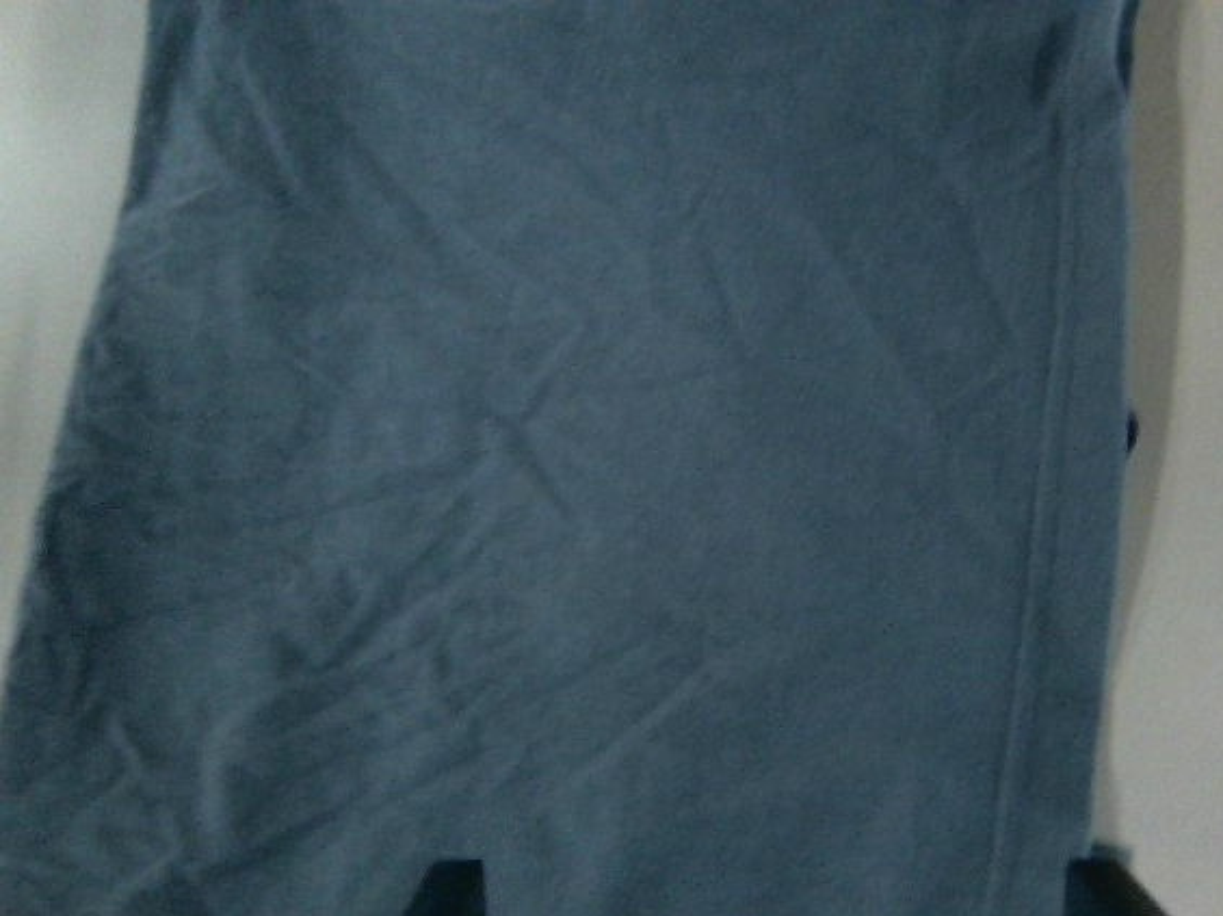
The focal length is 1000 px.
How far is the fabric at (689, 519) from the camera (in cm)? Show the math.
True size ≈ 33.5 cm
Edges: (40, 519), (1115, 519)
Apparent size = 1115 - 40 = 1075 px
Depth = focal length * true size / apparent size = 1000 * 33.5 / 1075 = 31.2 cm
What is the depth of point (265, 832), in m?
0.293
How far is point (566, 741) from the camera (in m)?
0.283
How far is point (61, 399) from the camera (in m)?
0.373
